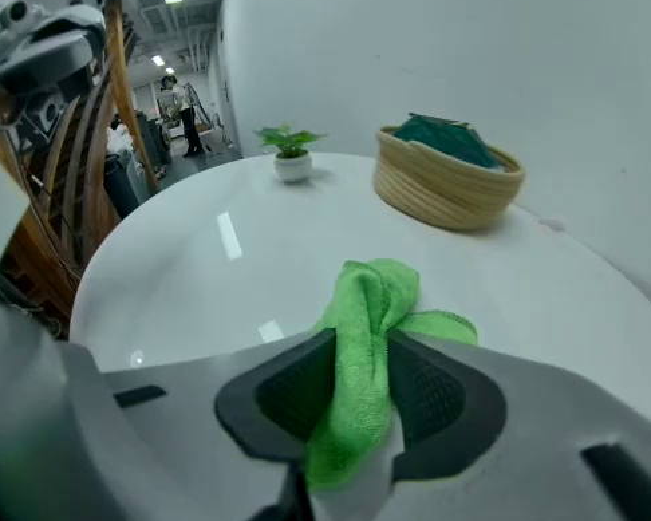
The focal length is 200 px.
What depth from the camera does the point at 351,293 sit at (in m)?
0.115

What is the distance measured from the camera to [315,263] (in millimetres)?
197

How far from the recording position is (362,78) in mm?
379

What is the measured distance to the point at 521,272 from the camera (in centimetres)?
15.3

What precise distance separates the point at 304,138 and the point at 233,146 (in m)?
3.852

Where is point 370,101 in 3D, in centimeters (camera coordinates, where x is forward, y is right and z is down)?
(39.9, 9.9, -39.5)

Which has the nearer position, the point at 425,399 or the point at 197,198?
the point at 425,399

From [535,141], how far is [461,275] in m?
0.248

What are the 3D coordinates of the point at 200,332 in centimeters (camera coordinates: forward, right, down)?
(15.6, -10.3, 6.1)

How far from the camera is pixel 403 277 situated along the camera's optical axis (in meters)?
0.131

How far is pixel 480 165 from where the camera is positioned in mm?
177

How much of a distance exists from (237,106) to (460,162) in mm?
2572

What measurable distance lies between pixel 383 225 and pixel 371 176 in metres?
0.142

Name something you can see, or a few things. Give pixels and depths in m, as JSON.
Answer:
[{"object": "cloth", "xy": [367, 298], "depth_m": 0.117}]

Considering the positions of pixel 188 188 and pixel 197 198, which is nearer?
pixel 197 198

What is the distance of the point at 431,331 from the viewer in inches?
4.41

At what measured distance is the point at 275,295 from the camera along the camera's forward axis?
0.176 m
